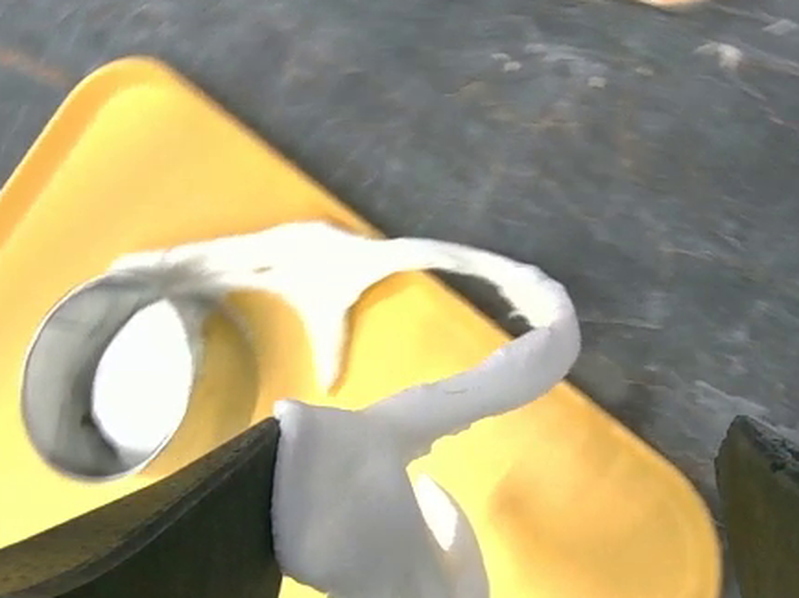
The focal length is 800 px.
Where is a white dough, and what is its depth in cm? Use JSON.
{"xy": [146, 370], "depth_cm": 27.5}
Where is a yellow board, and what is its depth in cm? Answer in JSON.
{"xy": [146, 174], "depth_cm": 30.9}
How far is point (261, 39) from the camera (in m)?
0.309
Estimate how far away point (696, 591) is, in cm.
22.1
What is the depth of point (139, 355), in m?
0.278
